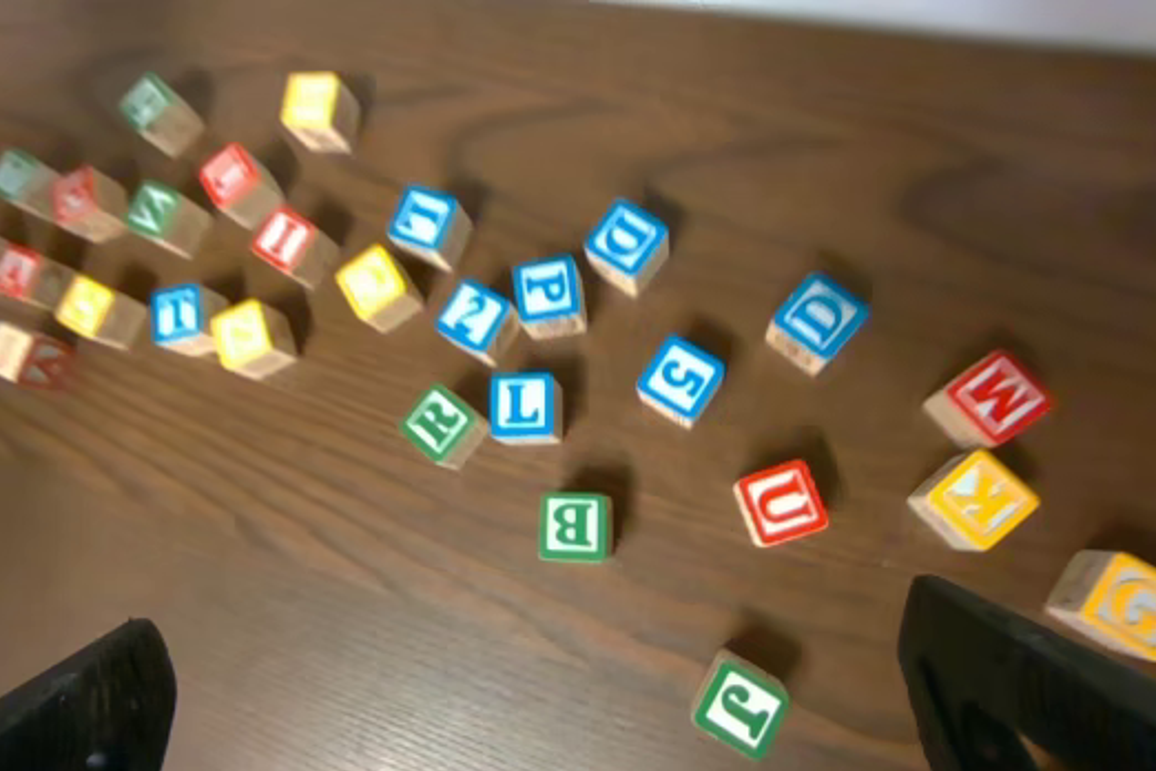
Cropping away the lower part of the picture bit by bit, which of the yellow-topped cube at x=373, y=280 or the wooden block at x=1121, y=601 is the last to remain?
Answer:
the yellow-topped cube
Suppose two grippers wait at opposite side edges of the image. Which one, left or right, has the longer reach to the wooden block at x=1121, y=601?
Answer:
left
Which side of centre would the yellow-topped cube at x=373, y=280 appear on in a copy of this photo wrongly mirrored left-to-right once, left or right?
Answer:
right
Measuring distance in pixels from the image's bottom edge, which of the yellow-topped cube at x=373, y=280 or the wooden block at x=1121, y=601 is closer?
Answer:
the wooden block
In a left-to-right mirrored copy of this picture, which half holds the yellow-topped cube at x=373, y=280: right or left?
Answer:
right
